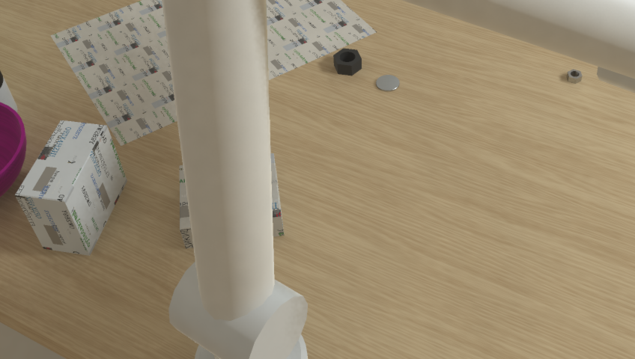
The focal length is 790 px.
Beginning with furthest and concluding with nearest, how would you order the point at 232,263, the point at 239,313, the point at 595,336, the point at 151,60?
1. the point at 151,60
2. the point at 595,336
3. the point at 239,313
4. the point at 232,263

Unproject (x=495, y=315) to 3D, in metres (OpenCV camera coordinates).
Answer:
(0.137, 0.105, 0.604)

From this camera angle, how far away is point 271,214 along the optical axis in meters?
0.45

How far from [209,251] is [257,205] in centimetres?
4.3

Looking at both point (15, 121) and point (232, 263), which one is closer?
point (232, 263)

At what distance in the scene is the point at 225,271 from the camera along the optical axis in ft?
1.48

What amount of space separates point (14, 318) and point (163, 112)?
25.0cm

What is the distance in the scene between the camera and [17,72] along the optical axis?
33.05 inches

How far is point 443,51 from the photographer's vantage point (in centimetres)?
81.7

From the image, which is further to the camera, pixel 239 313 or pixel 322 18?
pixel 322 18

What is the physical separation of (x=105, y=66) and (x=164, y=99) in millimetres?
89

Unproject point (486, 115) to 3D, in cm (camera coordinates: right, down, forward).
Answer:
(16.1, -6.1, 75.1)

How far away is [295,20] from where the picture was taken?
2.850 ft

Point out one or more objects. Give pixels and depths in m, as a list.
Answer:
- nut (347, 61): 0.816 m
- coin (387, 83): 0.787 m
- box (73, 187): 0.624 m

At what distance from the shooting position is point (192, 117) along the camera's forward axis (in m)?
0.38

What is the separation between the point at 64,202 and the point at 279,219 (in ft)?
0.56

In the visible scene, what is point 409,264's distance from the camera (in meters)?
0.64

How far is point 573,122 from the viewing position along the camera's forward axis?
2.419 feet
